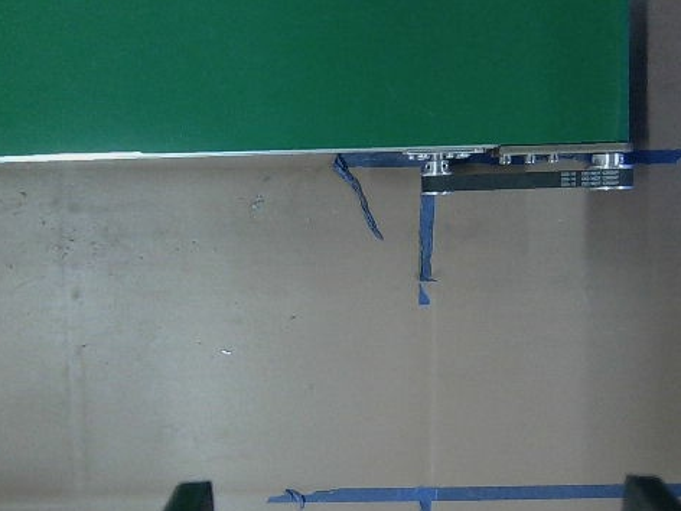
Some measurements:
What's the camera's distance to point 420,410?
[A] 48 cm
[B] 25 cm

A

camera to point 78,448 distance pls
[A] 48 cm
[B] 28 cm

A

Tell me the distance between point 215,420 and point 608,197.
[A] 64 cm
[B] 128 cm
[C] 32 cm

C

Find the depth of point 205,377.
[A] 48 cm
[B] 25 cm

A

